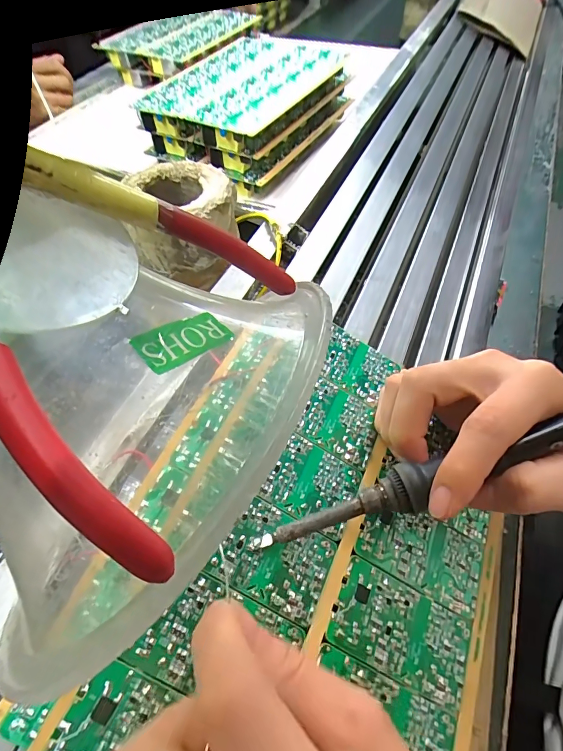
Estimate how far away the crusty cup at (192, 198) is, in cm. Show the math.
Endpoints: (186, 160), (187, 285)
Actual size ≈ 10.9 cm
Size in the image = √((187 − 186)² + (285 − 160)²) = 125 px
Focal length ≈ 400 px
Depth = focal length × actual size / size in the image = 400 × 10.9 / 125 = 34.9 cm
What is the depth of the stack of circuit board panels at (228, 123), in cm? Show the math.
Endpoints: (156, 154), (341, 50)
Actual size ≈ 25.0 cm
Size in the image = √((341 − 156)² + (154 − 50)²) = 212 px
Depth = focal length × actual size / size in the image = 400 × 25.0 / 212 = 47.2 cm
